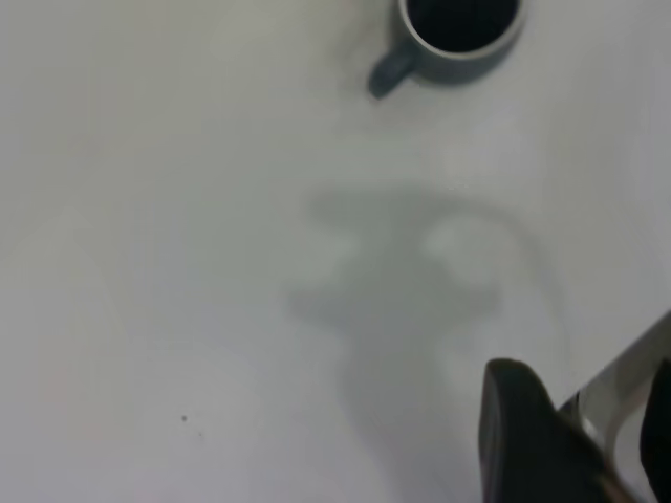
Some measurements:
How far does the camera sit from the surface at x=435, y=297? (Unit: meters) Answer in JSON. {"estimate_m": 0.528}
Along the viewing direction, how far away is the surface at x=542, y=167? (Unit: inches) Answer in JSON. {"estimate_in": 20.0}
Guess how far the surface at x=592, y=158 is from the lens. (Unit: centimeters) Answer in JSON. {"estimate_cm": 50.4}
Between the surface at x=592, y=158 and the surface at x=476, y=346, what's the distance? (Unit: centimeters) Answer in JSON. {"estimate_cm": 17.4}
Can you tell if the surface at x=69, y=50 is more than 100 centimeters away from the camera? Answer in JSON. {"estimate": false}
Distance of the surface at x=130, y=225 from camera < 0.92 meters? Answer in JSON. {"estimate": true}
